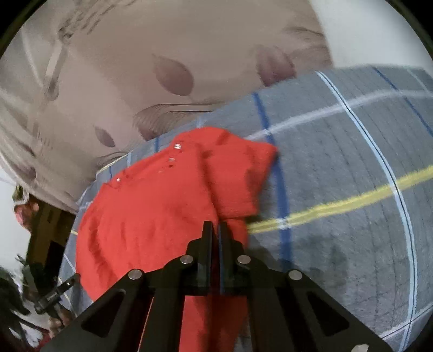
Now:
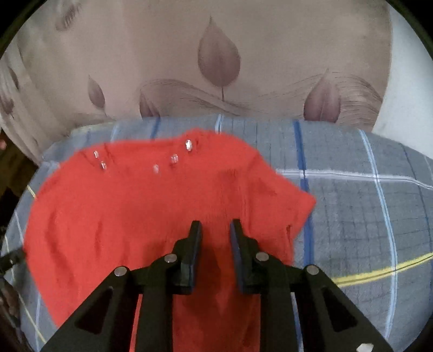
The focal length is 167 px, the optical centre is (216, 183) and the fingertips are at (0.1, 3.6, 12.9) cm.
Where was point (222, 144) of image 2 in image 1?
[199, 136]
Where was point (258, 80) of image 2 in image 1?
[211, 76]
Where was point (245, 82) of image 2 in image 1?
[202, 82]
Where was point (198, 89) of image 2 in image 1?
[174, 104]
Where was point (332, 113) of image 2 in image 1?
[285, 70]
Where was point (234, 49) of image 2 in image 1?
[179, 64]
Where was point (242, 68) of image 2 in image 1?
[194, 74]
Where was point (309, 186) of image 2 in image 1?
[274, 138]
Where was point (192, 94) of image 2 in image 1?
[173, 109]
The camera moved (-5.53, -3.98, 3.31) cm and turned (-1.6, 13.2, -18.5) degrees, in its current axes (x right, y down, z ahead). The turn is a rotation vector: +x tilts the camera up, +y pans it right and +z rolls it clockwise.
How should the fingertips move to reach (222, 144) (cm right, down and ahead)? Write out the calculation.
In image 1: (199, 136)
Lens distortion: small
Corrected for the turn = (199, 136) rotated by (1.6, -13.2, 18.5) degrees = (177, 119)
Parallax in x = 177 - 222 = -45 px
Pixels from centre = 177 - 216 = -39 px
Depth = (focal length * move right - pixels from centre * move ahead) / parallax = (167 * (-5.53) - (-39) * 3.31) / (-45) = (-923.51 - (-129.09)) / (-45) = -794.42 / (-45) = 17.7 cm
Right of the camera = (x - centre x) * depth / focal length = (222 - 216) * 17.7 / 167 = 0.6 cm
Down from the camera = (y - centre y) * depth / focal length = (144 - 183) * 17.7 / 167 = -4.1 cm
Offset = (right, down, depth) - fingertips = (0.6, -4.1, 17.7) - (0.1, 3.6, 12.9) = (0.5, -7.7, 4.8) cm
Would closing now pinch that exact spot? no
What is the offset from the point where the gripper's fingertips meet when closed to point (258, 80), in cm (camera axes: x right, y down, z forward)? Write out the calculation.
In image 1: (211, 76)
Lens distortion: significant, but it mostly cancels in the depth
Corrected for the turn = (211, 76) rotated by (1.6, -13.2, 18.5) degrees = (208, 66)
Parallax in x = 208 - 258 = -50 px
Pixels from centre = 208 - 216 = -8 px
Depth = (focal length * move right - pixels from centre * move ahead) / parallax = (167 * (-5.53) - (-8) * 3.31) / (-50) = (-923.51 - (-26.48)) / (-50) = -897.03 / (-50) = 17.9 cm
Right of the camera: about 5.4 cm
Down from the camera: about -13.2 cm
Offset = (right, down, depth) - fingertips = (5.4, -13.2, 17.9) - (0.1, 3.6, 12.9) = (5.3, -16.8, 5.0) cm
Would closing now pinch that exact spot? no
